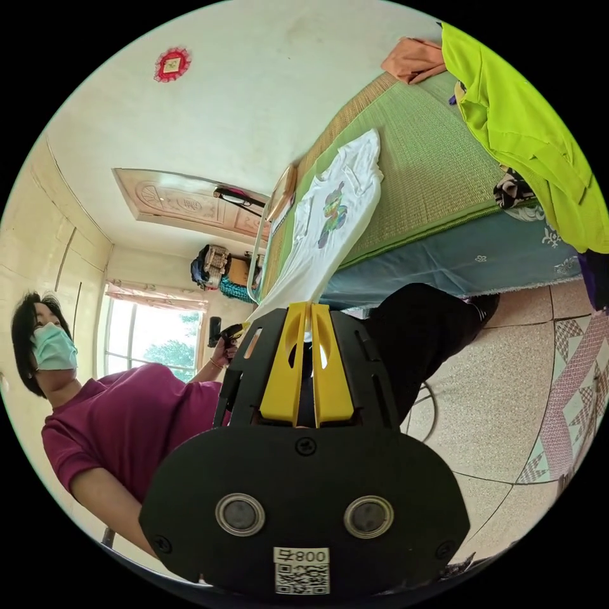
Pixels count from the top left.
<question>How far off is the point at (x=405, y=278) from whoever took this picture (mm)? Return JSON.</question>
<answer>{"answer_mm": 407}</answer>
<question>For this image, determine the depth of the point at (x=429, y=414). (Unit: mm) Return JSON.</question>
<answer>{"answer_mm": 619}</answer>
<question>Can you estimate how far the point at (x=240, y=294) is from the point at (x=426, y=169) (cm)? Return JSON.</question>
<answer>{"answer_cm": 279.8}</answer>
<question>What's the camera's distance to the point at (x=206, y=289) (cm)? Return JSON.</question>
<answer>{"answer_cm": 277.0}</answer>
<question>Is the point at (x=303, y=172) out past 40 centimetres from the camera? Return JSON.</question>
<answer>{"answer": true}</answer>
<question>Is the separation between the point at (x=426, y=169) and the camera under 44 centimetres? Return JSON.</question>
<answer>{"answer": true}</answer>
